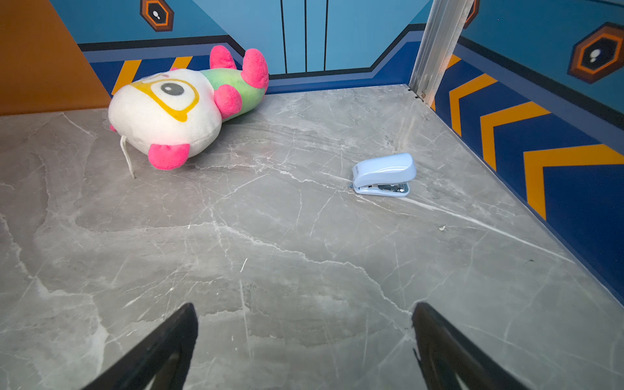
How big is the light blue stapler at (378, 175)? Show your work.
Physical size ≈ 5.9 cm
Edges: (353, 175), (416, 175)
Apparent size = 416 - 353 = 63 px
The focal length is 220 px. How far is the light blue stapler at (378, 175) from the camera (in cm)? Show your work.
Distance from the camera = focal length · physical size / apparent size = 220 · 5.9 / 63 = 20.6 cm
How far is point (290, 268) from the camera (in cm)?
18.4
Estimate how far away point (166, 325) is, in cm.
7.9
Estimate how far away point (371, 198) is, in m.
0.231
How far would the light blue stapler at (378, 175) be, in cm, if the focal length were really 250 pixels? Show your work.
Distance from the camera = focal length · physical size / apparent size = 250 · 5.9 / 63 = 23.4 cm
